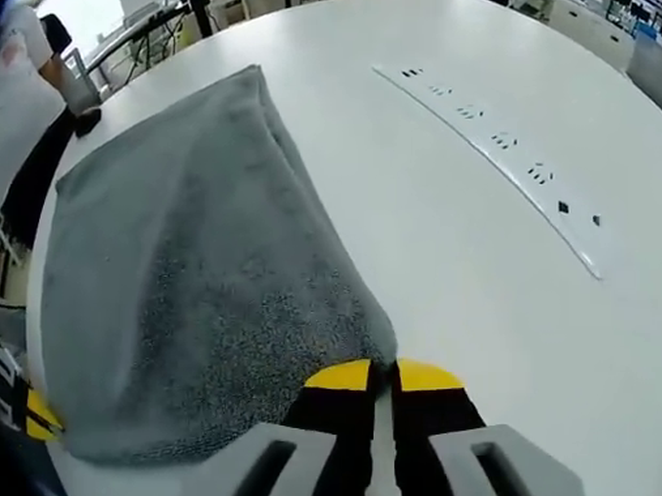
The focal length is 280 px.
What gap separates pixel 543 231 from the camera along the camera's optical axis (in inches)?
5.51

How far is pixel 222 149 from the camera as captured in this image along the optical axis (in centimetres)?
20.2

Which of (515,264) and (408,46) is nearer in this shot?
(515,264)

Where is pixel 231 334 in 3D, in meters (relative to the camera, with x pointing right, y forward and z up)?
(-0.053, 0.134, -0.045)

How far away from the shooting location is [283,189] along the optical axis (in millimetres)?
173

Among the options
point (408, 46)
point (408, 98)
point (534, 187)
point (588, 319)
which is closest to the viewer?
point (588, 319)

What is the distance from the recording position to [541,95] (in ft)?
0.68

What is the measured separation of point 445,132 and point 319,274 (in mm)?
150

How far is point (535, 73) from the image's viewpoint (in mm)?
233

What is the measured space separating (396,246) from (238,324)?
0.319ft

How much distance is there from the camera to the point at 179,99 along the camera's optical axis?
0.29m

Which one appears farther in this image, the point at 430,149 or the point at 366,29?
the point at 366,29

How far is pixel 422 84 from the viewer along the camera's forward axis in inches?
8.97

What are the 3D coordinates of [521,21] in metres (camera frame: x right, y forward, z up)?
(0.426, 0.365, 0.550)

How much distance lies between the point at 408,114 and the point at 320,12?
43.1 cm

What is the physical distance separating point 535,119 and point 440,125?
110 mm

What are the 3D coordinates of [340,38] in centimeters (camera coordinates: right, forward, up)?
(0.0, 31.2, 29.8)

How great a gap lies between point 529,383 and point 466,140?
0.18 metres

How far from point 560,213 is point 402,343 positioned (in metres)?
0.14

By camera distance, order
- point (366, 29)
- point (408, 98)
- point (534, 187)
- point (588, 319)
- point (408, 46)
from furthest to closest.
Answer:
1. point (366, 29)
2. point (408, 46)
3. point (408, 98)
4. point (534, 187)
5. point (588, 319)

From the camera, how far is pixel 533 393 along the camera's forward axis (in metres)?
0.10

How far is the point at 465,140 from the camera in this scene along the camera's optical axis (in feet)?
0.61

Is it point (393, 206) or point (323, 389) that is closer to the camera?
point (323, 389)
